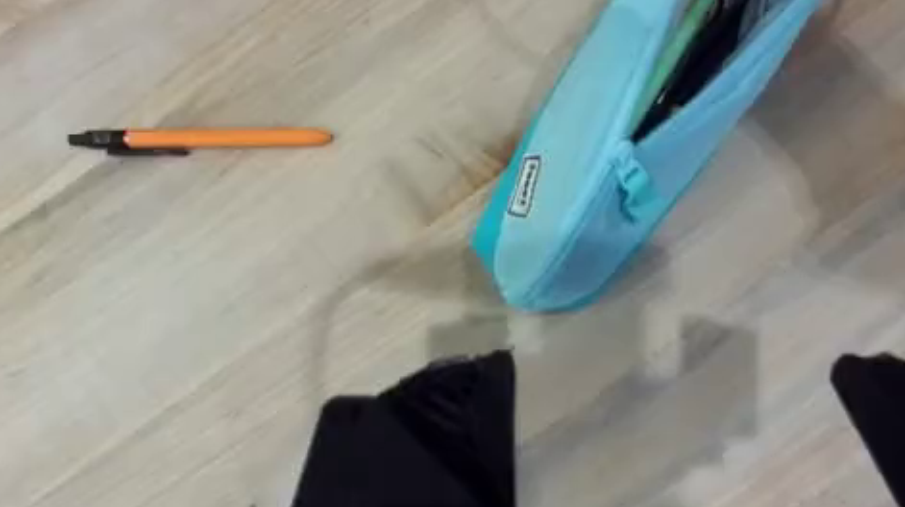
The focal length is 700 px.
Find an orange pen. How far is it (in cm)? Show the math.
Position in the image: (206, 139)
Endpoints: (70, 143), (331, 140)
Apparent size = √((331 − 70)² + (143 − 140)²) = 261 px
Physical size ≈ 14.8 cm
Distance from the camera = focal length × physical size ÷ apparent size = 700 × 14.8 ÷ 261 = 39.7 cm
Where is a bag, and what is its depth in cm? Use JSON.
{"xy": [648, 129], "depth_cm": 33.6}
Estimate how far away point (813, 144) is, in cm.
41.2
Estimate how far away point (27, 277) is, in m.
0.40
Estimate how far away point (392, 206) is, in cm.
40.5
